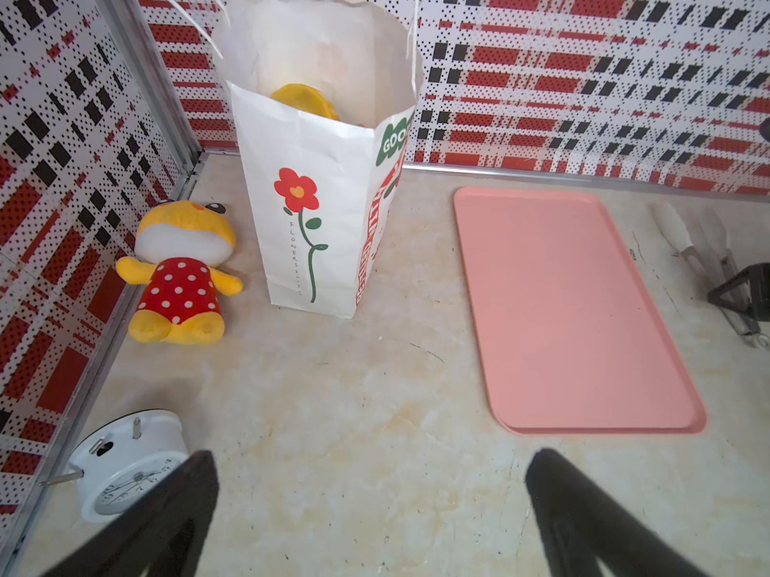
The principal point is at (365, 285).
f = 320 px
To reach the plush toy, what x, y, z offset in m should be added to the fingertip position? Axes are the camera's: x right, y down, z forward.

(-0.231, -0.107, 0.303)

